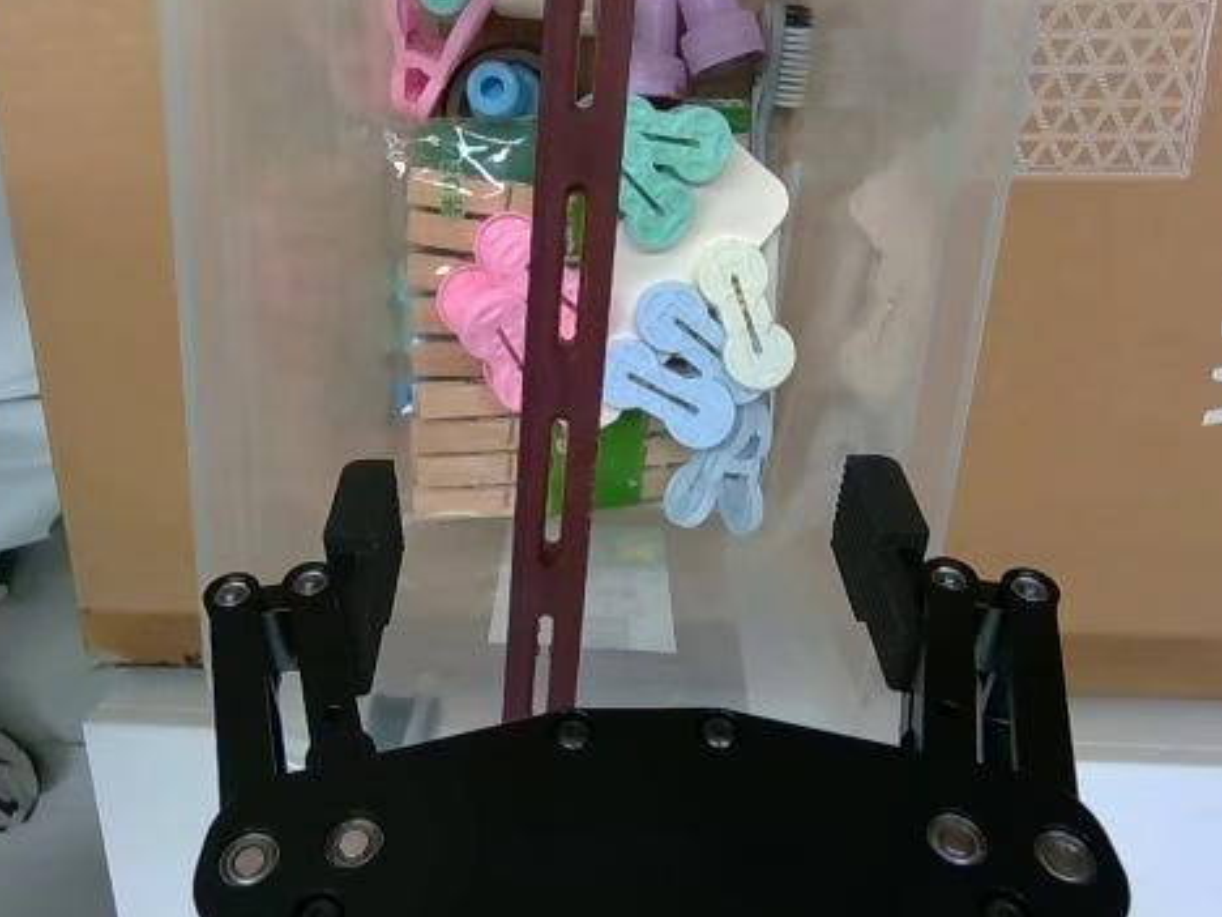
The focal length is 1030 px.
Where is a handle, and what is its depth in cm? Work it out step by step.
Pixel: (578, 150)
Opposite edges: (530, 235), (614, 241)
Size in the image = √((614 - 530)² + (241 - 235)²) = 84 px
True size ≈ 1.7 cm
Distance = focal length · true size / size in the image = 1030 · 1.7 / 84 = 20.8 cm
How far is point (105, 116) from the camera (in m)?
0.394
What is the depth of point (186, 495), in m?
0.449
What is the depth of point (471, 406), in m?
0.359
